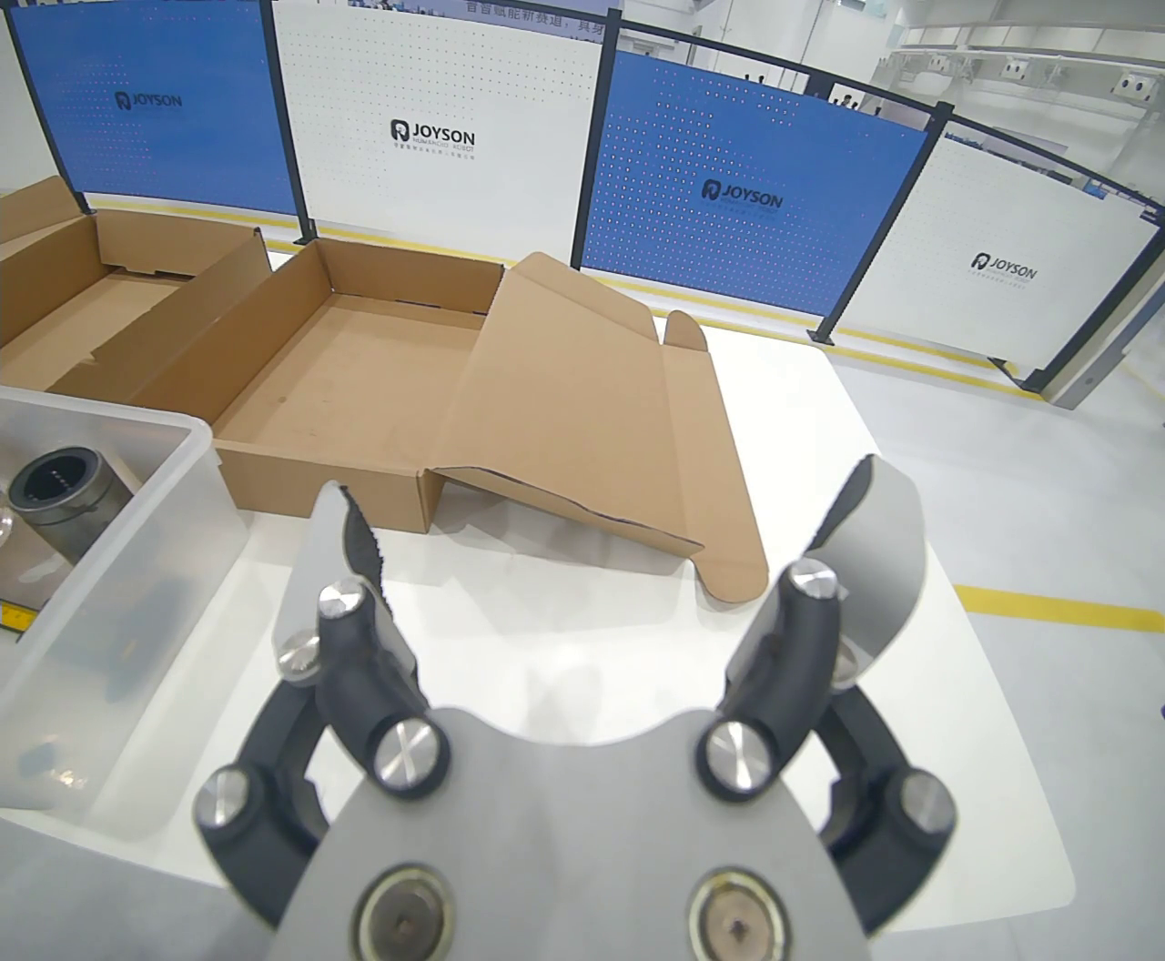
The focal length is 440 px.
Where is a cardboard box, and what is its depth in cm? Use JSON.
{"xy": [366, 369], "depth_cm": 42.7}
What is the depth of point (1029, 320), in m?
2.22
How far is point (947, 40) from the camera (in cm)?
214.0
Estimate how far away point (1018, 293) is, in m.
2.14
